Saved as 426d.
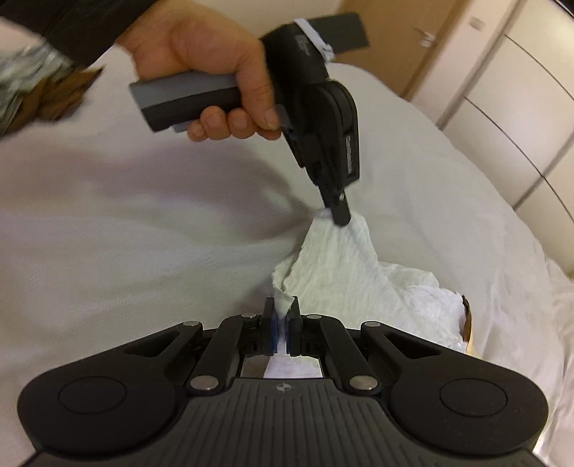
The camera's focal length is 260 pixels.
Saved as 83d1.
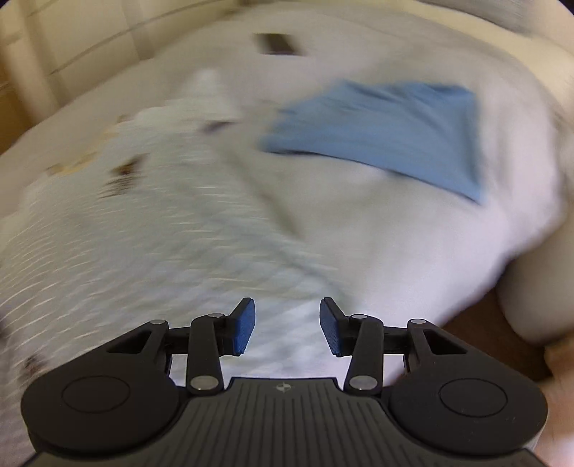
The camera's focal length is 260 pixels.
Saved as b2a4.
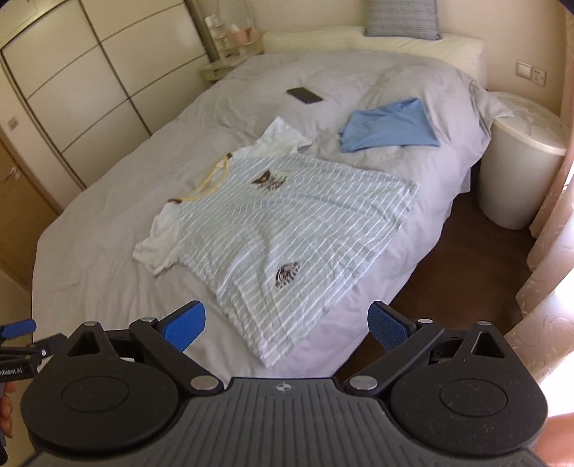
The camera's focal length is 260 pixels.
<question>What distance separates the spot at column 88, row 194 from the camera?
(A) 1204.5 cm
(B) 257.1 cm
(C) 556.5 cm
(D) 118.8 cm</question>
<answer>(D)</answer>
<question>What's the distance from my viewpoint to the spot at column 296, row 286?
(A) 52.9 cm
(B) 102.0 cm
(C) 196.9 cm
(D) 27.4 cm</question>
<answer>(A)</answer>
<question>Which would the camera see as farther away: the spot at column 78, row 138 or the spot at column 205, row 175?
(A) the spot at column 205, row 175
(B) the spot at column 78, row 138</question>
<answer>(B)</answer>
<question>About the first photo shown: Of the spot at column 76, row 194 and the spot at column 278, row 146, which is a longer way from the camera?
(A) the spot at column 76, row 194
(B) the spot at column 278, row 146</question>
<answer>(B)</answer>
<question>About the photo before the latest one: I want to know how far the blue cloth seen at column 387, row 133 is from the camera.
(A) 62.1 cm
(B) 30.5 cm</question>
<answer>(B)</answer>
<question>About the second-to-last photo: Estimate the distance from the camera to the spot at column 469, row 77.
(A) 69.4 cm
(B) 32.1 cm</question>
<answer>(B)</answer>
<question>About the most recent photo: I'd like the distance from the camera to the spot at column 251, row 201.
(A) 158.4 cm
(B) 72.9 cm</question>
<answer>(B)</answer>
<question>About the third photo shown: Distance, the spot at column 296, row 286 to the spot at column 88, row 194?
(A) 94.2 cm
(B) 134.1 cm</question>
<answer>(B)</answer>
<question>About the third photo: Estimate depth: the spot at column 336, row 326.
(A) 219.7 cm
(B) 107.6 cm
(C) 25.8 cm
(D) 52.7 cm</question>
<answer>(D)</answer>
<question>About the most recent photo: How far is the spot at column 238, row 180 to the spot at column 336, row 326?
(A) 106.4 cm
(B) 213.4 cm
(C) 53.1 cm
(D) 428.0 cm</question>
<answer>(C)</answer>
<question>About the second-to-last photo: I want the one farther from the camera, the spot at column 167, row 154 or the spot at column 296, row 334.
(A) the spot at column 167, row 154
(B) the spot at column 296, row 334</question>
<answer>(A)</answer>
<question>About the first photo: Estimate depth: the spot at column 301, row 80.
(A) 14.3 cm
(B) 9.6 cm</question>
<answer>(A)</answer>
